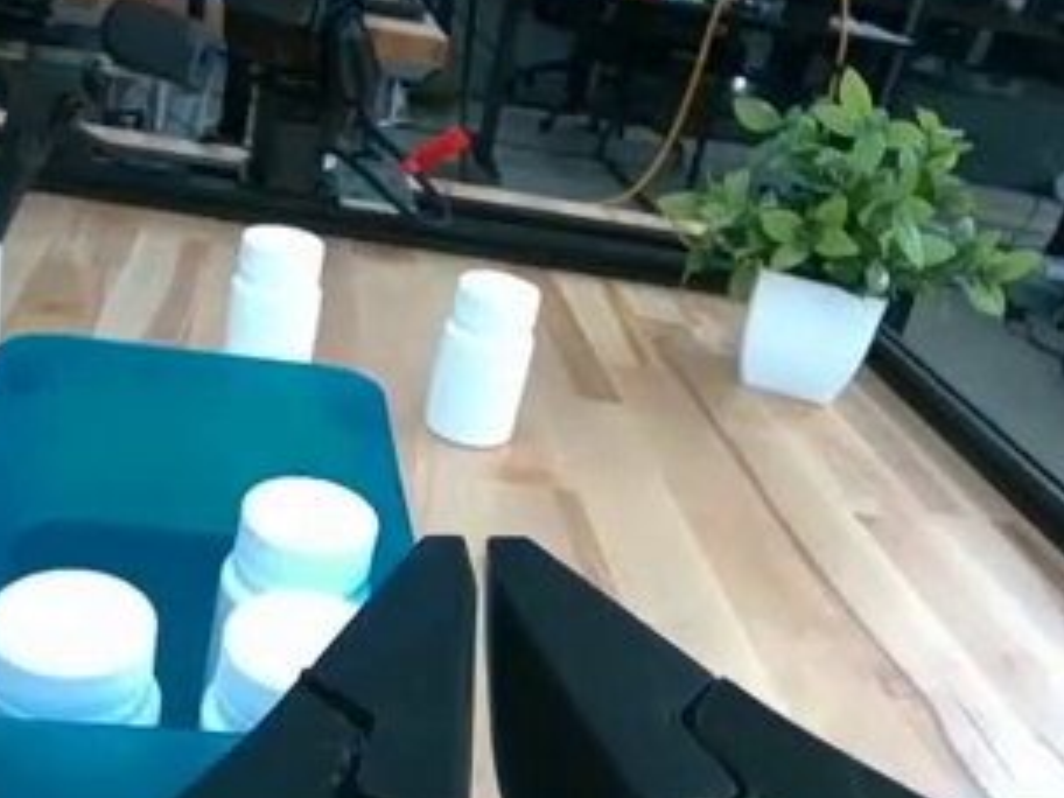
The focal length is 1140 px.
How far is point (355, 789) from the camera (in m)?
0.06
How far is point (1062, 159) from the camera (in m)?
3.71
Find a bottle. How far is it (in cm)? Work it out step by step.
Location: (481, 369)
Edge pixels: (465, 442), (501, 274)
Apparent size = √((501 - 465)² + (442 - 274)²) = 172 px
True size ≈ 7.4 cm
Distance from the camera = focal length · true size / apparent size = 1140 · 7.4 / 172 = 49.0 cm
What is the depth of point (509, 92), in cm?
378.5
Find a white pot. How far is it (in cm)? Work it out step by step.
Location: (806, 334)
Edge pixels: (746, 325), (862, 354)
Apparent size = √((862 - 746)² + (354 - 325)²) = 120 px
True size ≈ 6.0 cm
Distance from the camera = focal length · true size / apparent size = 1140 · 6.0 / 120 = 57.0 cm
